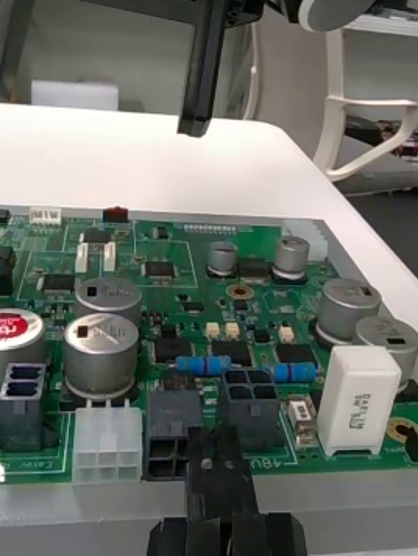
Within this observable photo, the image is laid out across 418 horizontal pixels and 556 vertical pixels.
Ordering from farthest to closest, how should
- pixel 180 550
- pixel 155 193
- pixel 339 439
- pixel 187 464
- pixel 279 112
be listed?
pixel 279 112 → pixel 155 193 → pixel 339 439 → pixel 187 464 → pixel 180 550

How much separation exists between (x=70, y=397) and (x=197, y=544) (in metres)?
0.06

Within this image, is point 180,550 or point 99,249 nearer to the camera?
point 180,550

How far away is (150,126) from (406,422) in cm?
92.0

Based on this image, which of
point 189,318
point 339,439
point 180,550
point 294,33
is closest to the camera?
point 180,550

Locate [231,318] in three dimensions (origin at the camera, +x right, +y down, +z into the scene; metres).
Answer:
(0.007, 0.013, 0.194)

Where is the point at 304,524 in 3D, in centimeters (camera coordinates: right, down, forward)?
(2.1, 5.3, 13.2)

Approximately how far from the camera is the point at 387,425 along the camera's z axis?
15.5 centimetres

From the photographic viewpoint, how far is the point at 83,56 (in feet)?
9.56

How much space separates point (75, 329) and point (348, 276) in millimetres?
118

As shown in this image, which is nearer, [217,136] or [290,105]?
[217,136]

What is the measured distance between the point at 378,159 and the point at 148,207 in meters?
1.42

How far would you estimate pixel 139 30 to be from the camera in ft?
9.51

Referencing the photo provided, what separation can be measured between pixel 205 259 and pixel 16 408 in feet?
0.36

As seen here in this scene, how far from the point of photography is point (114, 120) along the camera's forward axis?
102.6 cm

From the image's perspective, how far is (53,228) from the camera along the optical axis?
24.3 centimetres

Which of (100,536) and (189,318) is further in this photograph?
(189,318)

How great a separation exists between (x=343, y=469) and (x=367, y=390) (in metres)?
0.02

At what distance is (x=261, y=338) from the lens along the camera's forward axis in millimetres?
184

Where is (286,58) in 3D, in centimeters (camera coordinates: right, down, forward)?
(23.1, -65.8, 179.6)

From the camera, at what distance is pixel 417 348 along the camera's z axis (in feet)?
0.52

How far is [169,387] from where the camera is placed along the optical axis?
15.4 cm

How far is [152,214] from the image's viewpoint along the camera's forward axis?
0.866 ft
